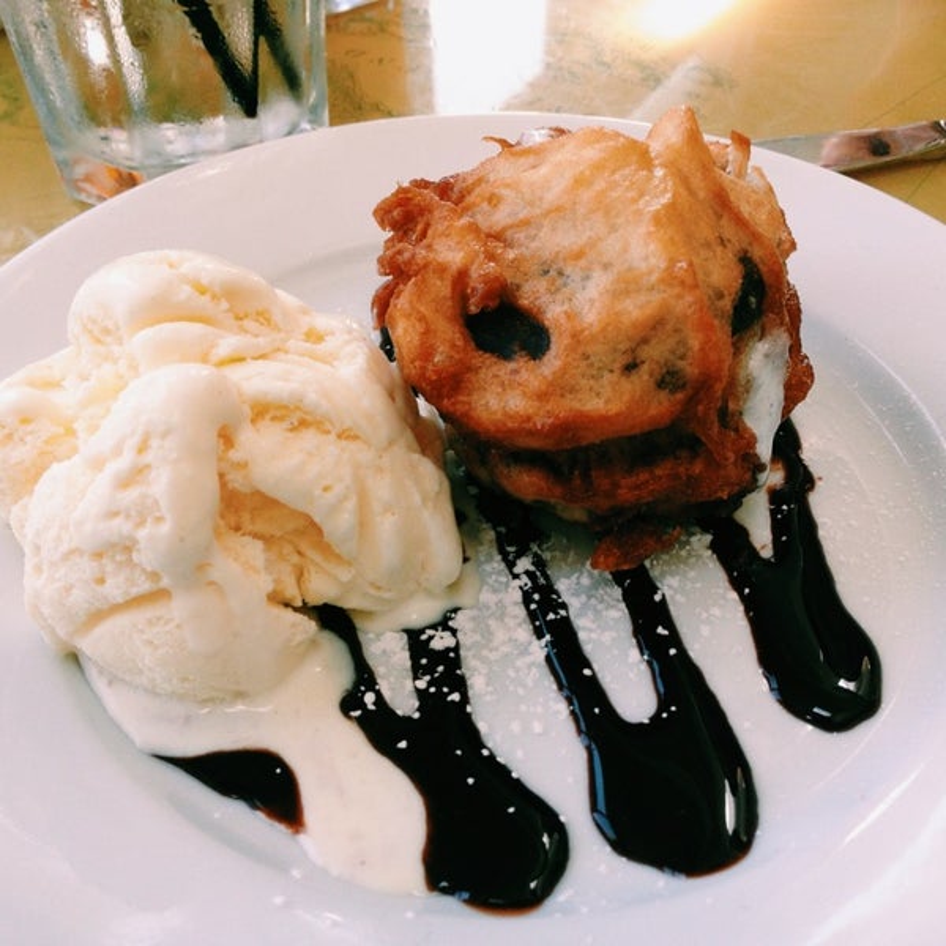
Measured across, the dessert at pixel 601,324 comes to 8.2 cm.
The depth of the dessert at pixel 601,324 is 26.1 cm.
